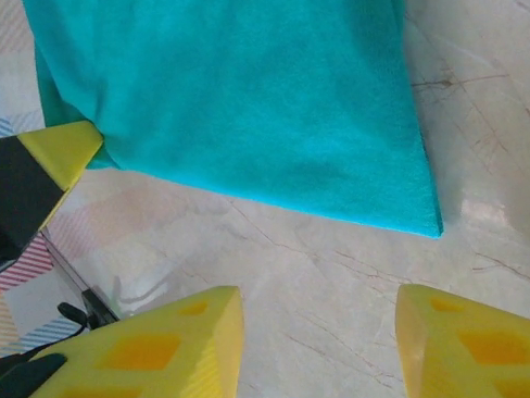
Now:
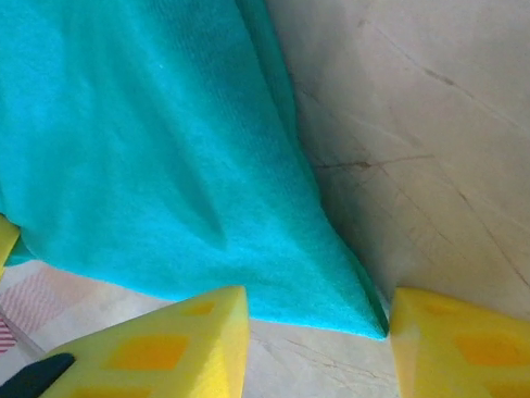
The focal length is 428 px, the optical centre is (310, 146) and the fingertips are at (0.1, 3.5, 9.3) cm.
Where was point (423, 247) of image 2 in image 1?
[483, 157]
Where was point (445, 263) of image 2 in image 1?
[500, 172]
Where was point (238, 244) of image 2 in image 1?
[331, 136]
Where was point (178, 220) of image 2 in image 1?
[281, 115]
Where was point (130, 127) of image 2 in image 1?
[258, 30]
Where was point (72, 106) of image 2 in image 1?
[200, 16]
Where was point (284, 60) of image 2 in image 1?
out of view
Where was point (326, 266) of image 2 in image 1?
[407, 155]
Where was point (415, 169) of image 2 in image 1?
[491, 86]
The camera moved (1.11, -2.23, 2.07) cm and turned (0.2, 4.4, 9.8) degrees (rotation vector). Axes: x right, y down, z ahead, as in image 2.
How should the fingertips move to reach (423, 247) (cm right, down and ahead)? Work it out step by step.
Same point in image 1: (483, 157)
Lens distortion: small
With the camera's turn undone = (483, 157) rotated by (-0.2, -4.4, -9.8) degrees = (445, 132)
Shift in y = 132 − 247 = -115 px
Pixels from centre = 132 − 146 = -14 px
Depth = (focal length × move down − pixels from centre × move ahead) / shift = (428 × (-2.23) − (-14) × 2.07) / (-115) = (-954.44 − (-28.98)) / (-115) = -925.46 / (-115) = 8.0 cm
Right of the camera = (x − centre x) × depth / focal length = (423 − 310) × 8.0 / 428 = 2.1 cm
Down from the camera = (y − centre y) × depth / focal length = (247 − 146) × 8.0 / 428 = 1.9 cm
From the fingertips = (right, down, depth) − fingertips = (2.1, 1.9, 8.0) − (0.1, 3.5, 9.3) = (2.0, -1.6, -1.3) cm
Between the fingers? no
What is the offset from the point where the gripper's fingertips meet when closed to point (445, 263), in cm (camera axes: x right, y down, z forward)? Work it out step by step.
Same point in image 1: (500, 172)
Lens distortion: small
With the camera's turn undone = (500, 172) rotated by (-0.2, -4.4, -9.8) degrees = (464, 144)
Shift in y = 144 − 263 = -119 px
Pixels from centre = 144 − 146 = -2 px
Depth = (focal length × move down − pixels from centre × move ahead) / shift = (428 × (-2.23) − (-2) × 2.07) / (-119) = (-954.44 − (-4.14)) / (-119) = -950.3 / (-119) = 8.0 cm
Right of the camera = (x − centre x) × depth / focal length = (445 − 310) × 8.0 / 428 = 2.5 cm
Down from the camera = (y − centre y) × depth / focal length = (263 − 146) × 8.0 / 428 = 2.2 cm
From the fingertips = (right, down, depth) − fingertips = (2.5, 2.2, 8.0) − (0.1, 3.5, 9.3) = (2.4, -1.3, -1.3) cm
Between the fingers? maybe
